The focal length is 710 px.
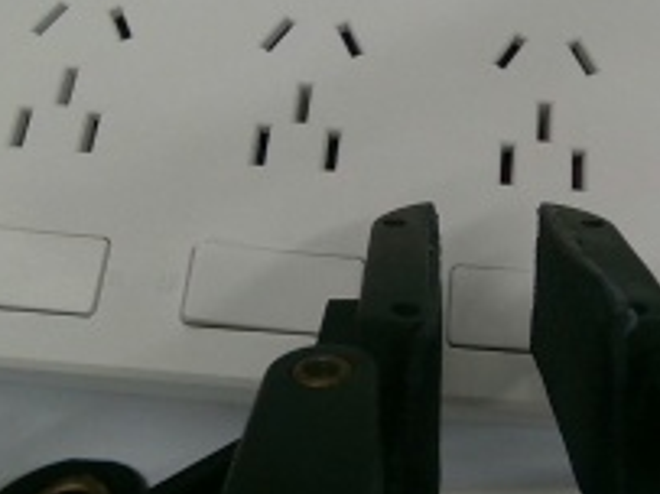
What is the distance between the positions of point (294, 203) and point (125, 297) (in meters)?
0.03

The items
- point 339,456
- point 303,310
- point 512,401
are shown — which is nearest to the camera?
point 339,456

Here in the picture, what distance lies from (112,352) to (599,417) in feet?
0.26

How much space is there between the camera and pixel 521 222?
4.67 inches

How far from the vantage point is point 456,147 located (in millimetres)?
125

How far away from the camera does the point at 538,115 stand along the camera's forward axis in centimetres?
12.5

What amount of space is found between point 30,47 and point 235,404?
7.8cm

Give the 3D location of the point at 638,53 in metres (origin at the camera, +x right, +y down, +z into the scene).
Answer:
(0.058, -0.036, 0.126)

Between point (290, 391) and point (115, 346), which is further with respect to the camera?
point (115, 346)

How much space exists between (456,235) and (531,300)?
19mm

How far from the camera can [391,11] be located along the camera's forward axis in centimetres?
13.6

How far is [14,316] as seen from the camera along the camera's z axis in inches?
4.96

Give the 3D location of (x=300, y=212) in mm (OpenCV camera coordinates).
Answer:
(-5, -6, 125)

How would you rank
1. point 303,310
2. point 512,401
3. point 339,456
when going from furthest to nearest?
point 303,310 > point 512,401 > point 339,456

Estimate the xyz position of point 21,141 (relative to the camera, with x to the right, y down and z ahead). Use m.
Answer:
(-0.056, -0.019, 0.140)

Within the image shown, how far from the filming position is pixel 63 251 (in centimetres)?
12.8

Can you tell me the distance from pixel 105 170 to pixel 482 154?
0.219 ft

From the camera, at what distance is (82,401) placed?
14.5cm

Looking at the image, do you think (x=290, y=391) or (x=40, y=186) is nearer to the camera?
(x=290, y=391)

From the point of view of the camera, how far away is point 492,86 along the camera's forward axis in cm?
12.8

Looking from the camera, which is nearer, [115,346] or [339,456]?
[339,456]

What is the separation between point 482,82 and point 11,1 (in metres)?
0.09

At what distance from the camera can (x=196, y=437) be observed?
138mm
